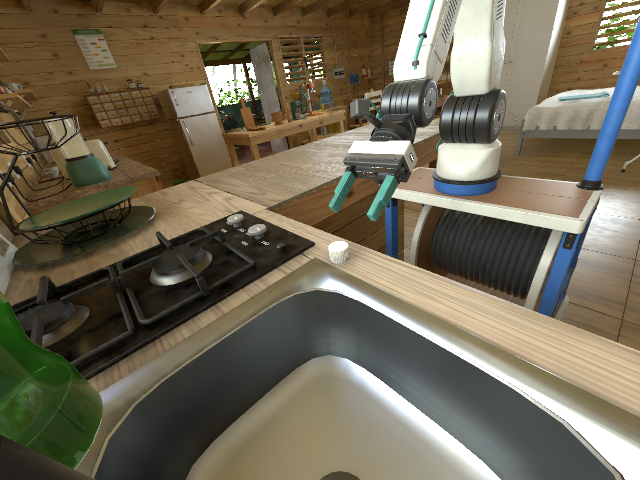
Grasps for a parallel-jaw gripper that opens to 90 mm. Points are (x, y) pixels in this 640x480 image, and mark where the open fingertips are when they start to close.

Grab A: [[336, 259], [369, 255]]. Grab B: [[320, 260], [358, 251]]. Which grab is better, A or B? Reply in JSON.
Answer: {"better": "B", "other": "finger_hits_object"}

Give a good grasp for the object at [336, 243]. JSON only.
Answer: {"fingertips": [[324, 257], [355, 254]]}

